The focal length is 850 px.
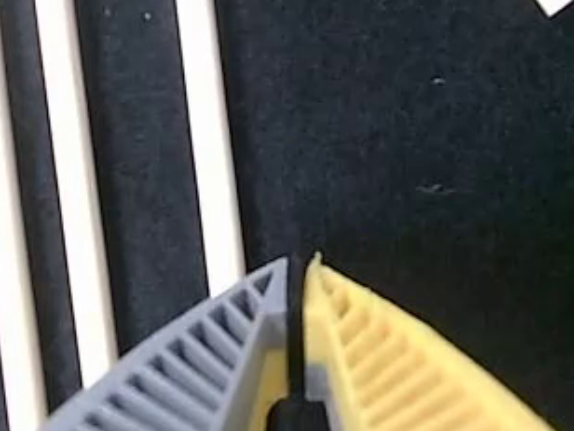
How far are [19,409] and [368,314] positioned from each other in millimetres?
70

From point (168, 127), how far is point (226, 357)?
5.0 centimetres

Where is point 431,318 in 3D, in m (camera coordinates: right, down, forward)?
(0.024, 0.017, 0.140)

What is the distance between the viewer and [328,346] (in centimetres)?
11.1

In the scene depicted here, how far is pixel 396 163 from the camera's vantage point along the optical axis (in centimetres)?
14.0

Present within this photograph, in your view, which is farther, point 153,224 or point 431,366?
point 153,224

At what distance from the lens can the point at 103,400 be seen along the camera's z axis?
0.099 m

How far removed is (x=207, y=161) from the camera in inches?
5.65

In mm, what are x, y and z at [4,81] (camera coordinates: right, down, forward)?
(-49, -23, 149)

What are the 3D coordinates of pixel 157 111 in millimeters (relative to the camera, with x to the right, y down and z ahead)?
(-22, -18, 146)

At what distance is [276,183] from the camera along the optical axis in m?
0.143

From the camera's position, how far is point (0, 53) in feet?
0.492

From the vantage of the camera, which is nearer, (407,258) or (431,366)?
(431,366)

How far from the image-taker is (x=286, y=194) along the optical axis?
5.63 inches

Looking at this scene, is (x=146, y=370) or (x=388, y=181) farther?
(x=388, y=181)

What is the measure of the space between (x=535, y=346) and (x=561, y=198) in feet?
0.080

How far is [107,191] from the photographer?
14.8cm

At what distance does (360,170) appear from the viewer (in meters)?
0.141

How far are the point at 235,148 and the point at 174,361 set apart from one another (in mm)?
49

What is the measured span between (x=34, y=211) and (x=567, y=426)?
9.6 centimetres
